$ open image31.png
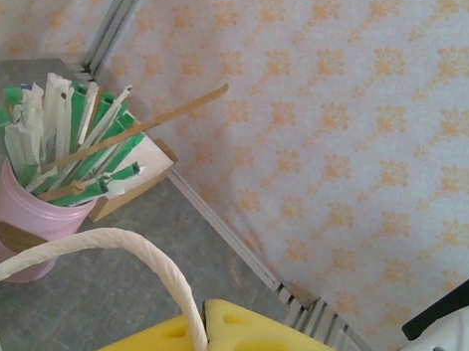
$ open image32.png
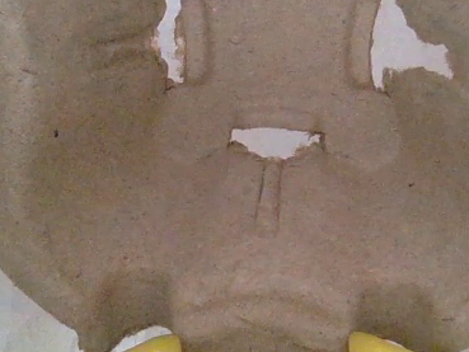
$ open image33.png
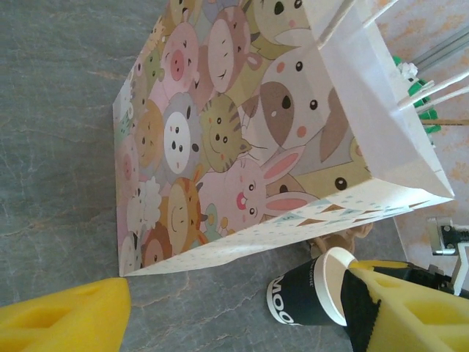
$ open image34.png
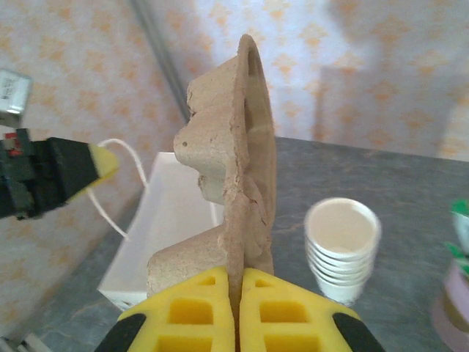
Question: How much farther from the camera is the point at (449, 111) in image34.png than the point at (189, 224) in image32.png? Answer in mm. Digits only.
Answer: 463

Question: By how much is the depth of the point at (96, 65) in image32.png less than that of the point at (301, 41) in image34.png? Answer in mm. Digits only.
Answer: 518

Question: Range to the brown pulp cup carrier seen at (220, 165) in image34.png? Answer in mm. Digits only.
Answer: 132

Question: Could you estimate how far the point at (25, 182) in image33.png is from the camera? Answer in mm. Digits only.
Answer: 273

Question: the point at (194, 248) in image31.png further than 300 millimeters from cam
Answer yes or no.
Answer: yes

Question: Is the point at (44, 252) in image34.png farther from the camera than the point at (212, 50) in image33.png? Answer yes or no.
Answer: yes

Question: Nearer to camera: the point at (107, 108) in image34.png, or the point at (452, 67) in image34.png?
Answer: point at (452, 67) in image34.png

